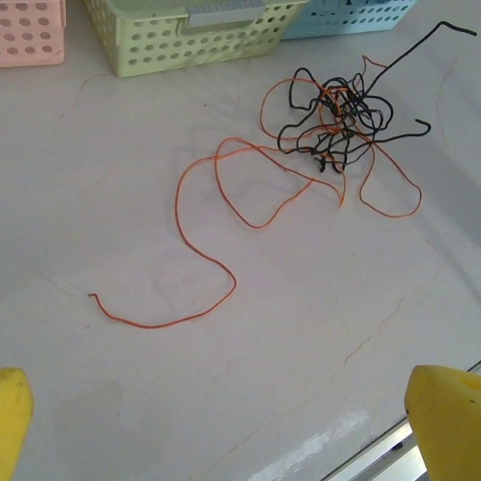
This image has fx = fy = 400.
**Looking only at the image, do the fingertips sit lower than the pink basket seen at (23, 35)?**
Yes.

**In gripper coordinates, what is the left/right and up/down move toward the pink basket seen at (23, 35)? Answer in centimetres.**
The sideways and vertical offset from the gripper's axis to the pink basket seen at (23, 35) is 16.4 centimeters left and 8.5 centimeters up.

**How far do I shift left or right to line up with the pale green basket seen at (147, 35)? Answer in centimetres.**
It's 6.2 centimeters left.

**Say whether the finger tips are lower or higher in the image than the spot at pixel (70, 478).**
The finger tips are higher in the image.

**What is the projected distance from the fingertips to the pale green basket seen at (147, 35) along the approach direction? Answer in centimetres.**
33.1 centimeters.

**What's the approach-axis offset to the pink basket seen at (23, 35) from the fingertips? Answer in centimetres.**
30.4 centimeters along the approach axis.

